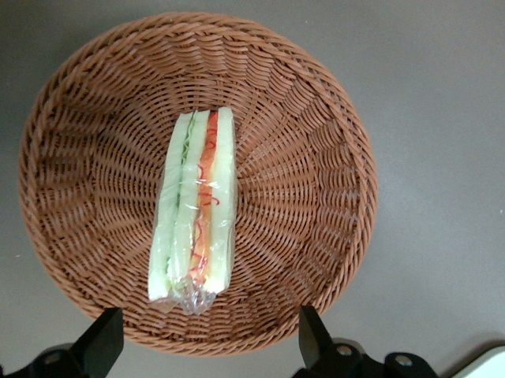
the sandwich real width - 5.3 cm
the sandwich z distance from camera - 20.5 cm
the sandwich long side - 15.6 cm
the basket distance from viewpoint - 28.3 cm
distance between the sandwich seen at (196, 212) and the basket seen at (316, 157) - 13.2 cm
